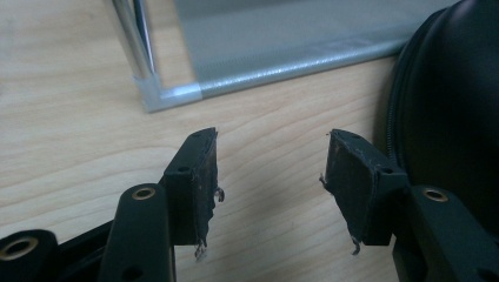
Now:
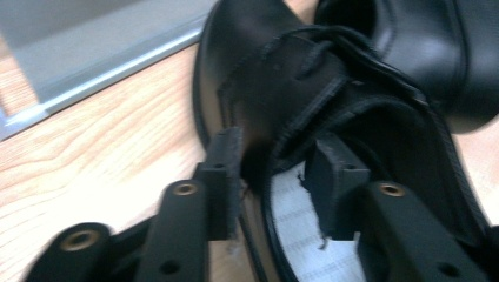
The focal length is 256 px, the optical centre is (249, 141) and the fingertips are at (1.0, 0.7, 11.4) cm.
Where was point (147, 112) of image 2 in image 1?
[312, 127]
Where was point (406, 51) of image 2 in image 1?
out of view
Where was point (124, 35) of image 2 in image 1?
[296, 30]
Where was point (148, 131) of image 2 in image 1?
[312, 152]
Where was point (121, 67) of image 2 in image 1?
[290, 65]
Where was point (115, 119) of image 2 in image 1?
[273, 124]
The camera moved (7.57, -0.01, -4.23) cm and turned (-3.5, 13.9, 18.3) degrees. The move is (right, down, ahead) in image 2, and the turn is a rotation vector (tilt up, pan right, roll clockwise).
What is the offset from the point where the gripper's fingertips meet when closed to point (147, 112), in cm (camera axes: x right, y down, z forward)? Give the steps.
In image 1: (312, 127)
Lens distortion: small
Corrected for the turn = (312, 127) rotated by (3.5, -13.9, -18.3) degrees = (240, 103)
Parallax in x = 240 − 147 = 93 px
Pixels from centre = 240 − 249 = -9 px
Depth = (focal length × move right − pixels from centre × move ahead) / parallax = (256 × 7.57 − (-9) × (-4.23)) / 93 = (1937.92 − 38.07) / 93 = 1899.85 / 93 = 20.4 cm
Right of the camera = (x − centre x) × depth / focal length = (147 − 249) × 20.4 / 256 = -8.1 cm
Down from the camera = (y − centre y) × depth / focal length = (112 − 141) × 20.4 / 256 = -2.3 cm
From the fingertips = (right, down, depth) − fingertips = (-8.1, -2.3, 20.4) − (1.0, 0.7, 11.4) = (-9.1, -3.0, 9.0) cm
Between the fingers? no
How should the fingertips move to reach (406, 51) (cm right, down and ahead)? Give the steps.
In image 1: out of view, so can't triangulate
Depth ≈ 13.2 cm
Right of the camera = (x − centre x) × depth / focal length = (406 − 249) × 13.2 / 256 = 8.1 cm
Down from the camera = (y − centre y) × depth / focal length = (51 − 141) × 13.2 / 256 = -4.6 cm
From the fingertips = (right, down, depth) − fingertips = (8.1, -4.6, 13.2) − (1.0, 0.7, 11.4) = (7.1, -5.3, 1.8) cm
Between the fingers? no
